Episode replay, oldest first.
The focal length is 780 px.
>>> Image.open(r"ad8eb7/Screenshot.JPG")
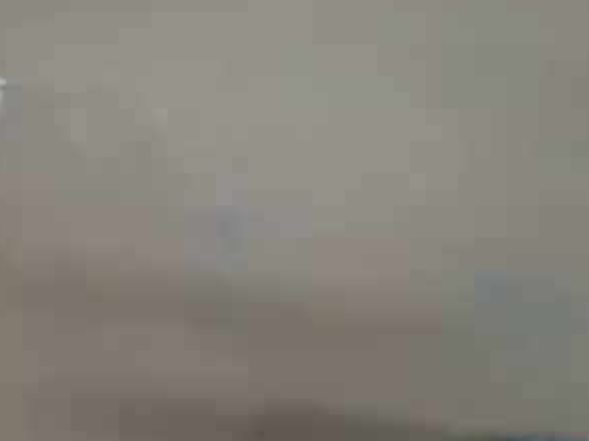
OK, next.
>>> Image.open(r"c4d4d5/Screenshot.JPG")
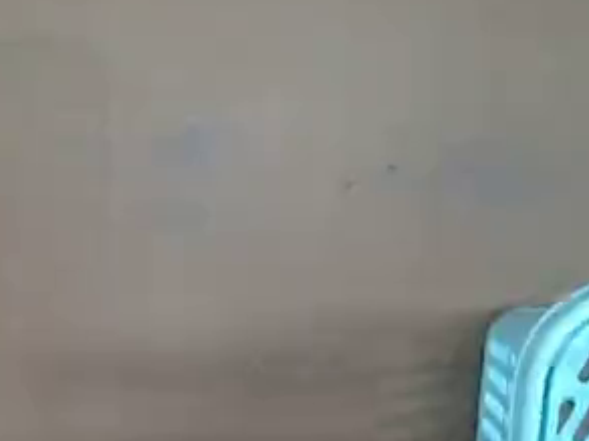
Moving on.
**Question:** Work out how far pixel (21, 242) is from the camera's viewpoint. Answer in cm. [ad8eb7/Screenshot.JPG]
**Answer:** 55.1

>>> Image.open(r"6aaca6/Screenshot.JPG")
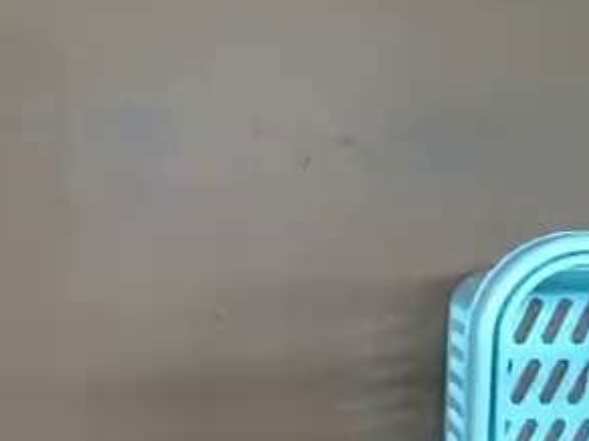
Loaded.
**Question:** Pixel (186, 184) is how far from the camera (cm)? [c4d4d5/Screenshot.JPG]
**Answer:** 58.3

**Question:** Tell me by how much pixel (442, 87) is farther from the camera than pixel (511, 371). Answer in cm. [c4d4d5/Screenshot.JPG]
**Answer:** 11.0

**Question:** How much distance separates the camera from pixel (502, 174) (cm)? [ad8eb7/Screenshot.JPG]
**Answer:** 58.0

